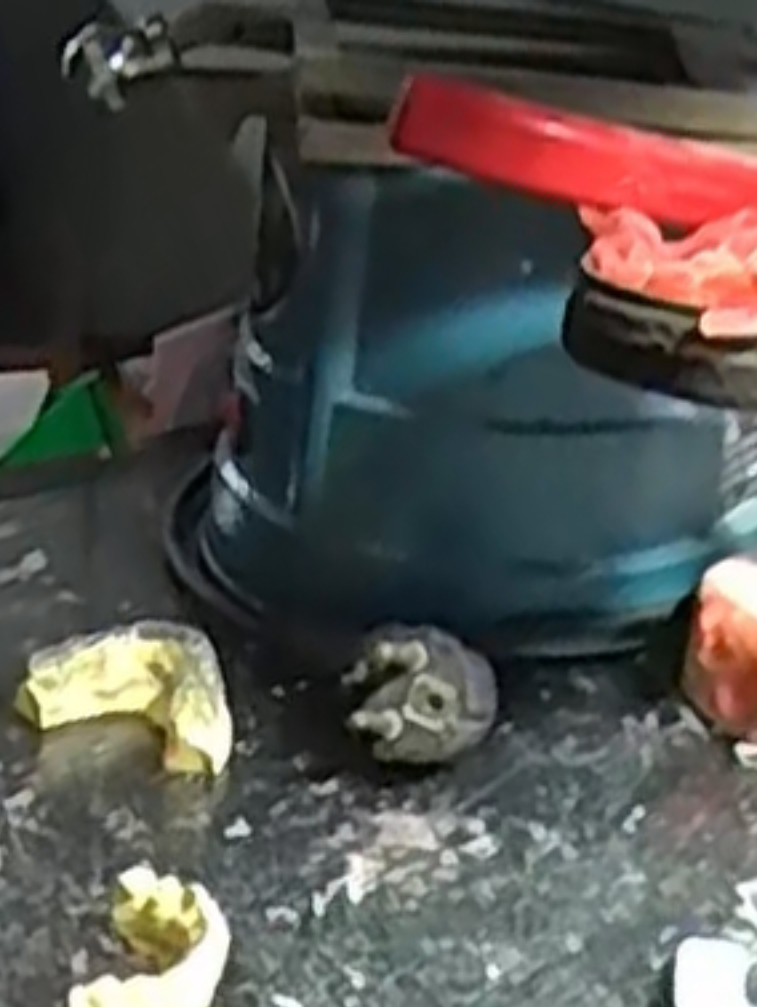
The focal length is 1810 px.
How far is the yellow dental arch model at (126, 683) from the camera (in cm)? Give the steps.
Opposite edges: (27, 662), (234, 731)
True span ≈ 6.0 cm
Span in pixels = √((234 - 27)² + (731 - 662)²) = 218 px
Distance = focal length · true span / span in pixels = 1810 · 6.0 / 218 = 49.8 cm
